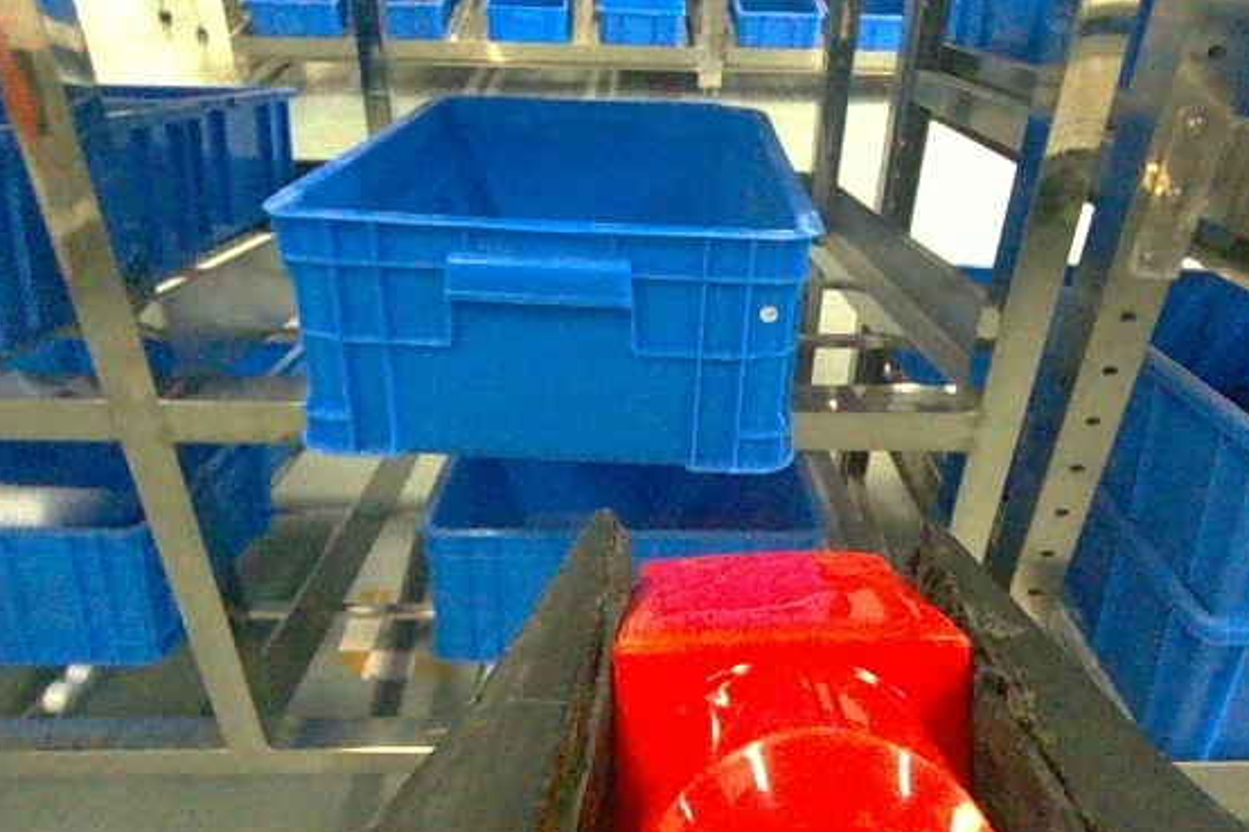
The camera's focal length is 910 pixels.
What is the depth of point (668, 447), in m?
0.574
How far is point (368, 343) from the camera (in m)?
0.545
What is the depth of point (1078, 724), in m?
0.069
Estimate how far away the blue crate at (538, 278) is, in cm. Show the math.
Physical span ~ 30.1 cm
Edges: (288, 266), (800, 292)
Apparent span = sqrt((800 - 288)**2 + (292 - 266)**2) = 513 px
Distance = focal length * physical span / apparent span = 910 * 30.1 / 513 = 53.4 cm
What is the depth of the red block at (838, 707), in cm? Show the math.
Physical span ~ 2.8 cm
Edges: (616, 707), (968, 707)
Apparent span = 968 - 616 = 352 px
Distance = focal length * physical span / apparent span = 910 * 2.8 / 352 = 7.2 cm
